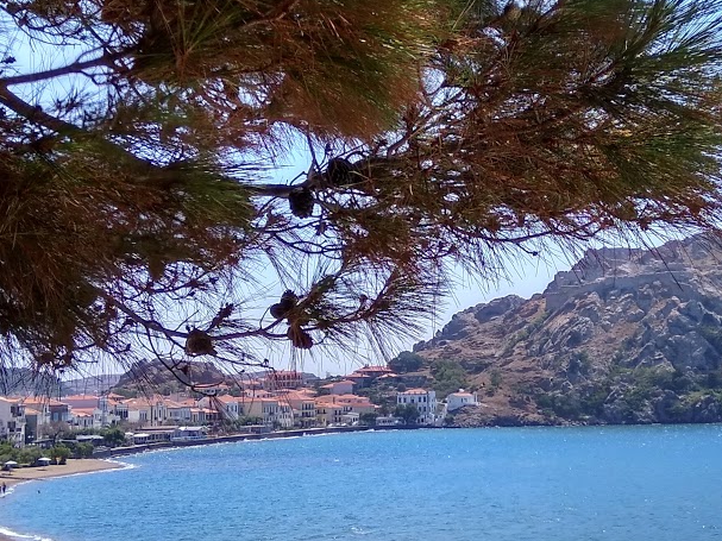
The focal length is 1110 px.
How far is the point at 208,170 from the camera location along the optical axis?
1802 millimetres

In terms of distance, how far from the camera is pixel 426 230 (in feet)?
7.02

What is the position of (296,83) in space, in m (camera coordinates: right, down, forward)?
(-0.10, -0.29, 1.71)

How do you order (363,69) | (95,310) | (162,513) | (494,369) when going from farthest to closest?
(494,369)
(162,513)
(95,310)
(363,69)

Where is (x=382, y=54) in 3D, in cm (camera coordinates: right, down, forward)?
(3, -31, 161)

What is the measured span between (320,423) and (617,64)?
7.56m

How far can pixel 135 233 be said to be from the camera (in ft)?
6.05

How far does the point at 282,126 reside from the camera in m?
2.02

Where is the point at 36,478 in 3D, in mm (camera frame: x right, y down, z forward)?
(-19050, 12316, 67280)

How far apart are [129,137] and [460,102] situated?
629 mm

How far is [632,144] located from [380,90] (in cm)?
54

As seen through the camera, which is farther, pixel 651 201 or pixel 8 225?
pixel 651 201

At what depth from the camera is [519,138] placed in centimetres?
203

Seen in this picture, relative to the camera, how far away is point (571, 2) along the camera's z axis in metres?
2.00

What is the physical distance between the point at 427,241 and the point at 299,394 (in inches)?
16.1

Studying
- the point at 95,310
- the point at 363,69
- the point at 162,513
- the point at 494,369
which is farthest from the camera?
the point at 494,369

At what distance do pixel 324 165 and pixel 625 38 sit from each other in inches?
22.7

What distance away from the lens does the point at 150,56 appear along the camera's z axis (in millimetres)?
1688

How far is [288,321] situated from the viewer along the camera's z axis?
205cm

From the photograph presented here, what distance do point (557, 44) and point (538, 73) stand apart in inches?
2.5

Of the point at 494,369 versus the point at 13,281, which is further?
the point at 494,369

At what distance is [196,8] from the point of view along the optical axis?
160 cm

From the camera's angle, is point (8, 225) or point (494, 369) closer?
point (8, 225)
